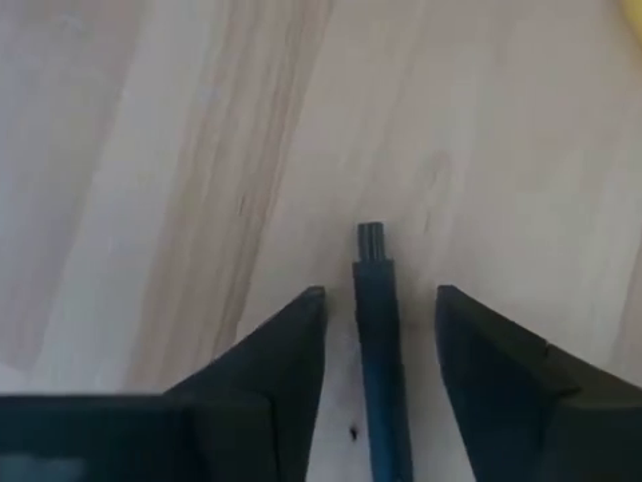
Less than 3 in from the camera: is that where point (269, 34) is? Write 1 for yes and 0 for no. 0
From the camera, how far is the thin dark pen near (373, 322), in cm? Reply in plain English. The depth of the thin dark pen near (373, 322) is 9.2 cm.
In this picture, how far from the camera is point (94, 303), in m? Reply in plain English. The distance between the lens and point (94, 303) is 0.098 m.
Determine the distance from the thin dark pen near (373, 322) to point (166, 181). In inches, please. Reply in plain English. The real-world distance between the thin dark pen near (373, 322) and point (166, 181) is approximately 2.2 in.
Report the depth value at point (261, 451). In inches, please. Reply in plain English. Point (261, 451) is at a depth of 2.2 in.
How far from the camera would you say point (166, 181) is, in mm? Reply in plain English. In this image, the depth of point (166, 181) is roughly 99 mm.
